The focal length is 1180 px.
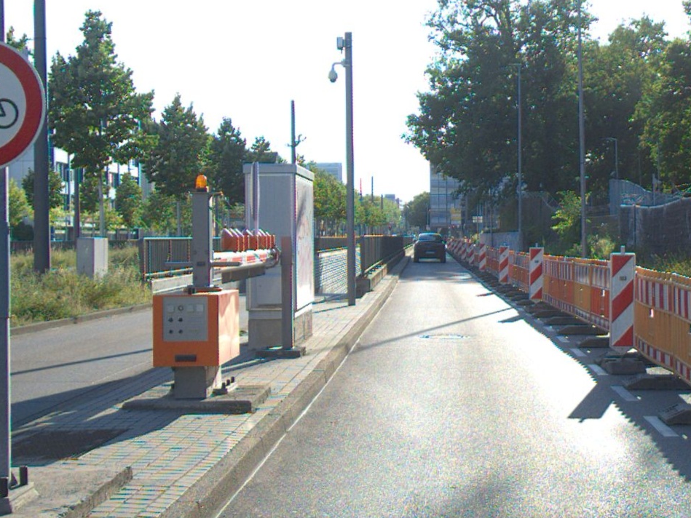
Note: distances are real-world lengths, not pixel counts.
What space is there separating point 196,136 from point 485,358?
27208 mm

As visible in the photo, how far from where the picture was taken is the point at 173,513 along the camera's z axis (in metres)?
6.04

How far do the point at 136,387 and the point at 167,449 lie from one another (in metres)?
3.44

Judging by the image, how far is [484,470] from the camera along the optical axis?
790 centimetres

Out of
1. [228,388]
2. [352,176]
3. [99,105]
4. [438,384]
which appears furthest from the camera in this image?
[99,105]

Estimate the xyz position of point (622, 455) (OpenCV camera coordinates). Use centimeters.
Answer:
(198, 135, 832)

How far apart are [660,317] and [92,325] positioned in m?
11.8

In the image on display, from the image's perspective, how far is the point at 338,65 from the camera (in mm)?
23944

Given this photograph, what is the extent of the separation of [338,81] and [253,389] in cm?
1441

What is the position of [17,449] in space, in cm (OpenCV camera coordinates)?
(-210, 117, 796)

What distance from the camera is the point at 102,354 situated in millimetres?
16019

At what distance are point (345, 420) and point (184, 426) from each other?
1552 millimetres

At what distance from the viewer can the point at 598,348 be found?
52.3 feet

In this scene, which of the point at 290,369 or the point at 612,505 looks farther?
the point at 290,369

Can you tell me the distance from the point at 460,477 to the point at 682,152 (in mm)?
67355

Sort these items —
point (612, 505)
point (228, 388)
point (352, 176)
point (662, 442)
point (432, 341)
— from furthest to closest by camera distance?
1. point (352, 176)
2. point (432, 341)
3. point (228, 388)
4. point (662, 442)
5. point (612, 505)

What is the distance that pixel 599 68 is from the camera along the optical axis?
77.9 m

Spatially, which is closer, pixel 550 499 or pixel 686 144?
pixel 550 499

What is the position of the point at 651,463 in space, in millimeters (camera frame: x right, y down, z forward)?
(2109, 1352, 7980)

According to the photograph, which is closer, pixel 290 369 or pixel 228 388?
pixel 228 388

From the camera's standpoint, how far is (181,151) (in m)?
40.9

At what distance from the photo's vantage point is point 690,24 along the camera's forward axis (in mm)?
67617

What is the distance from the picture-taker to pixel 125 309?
82.5ft
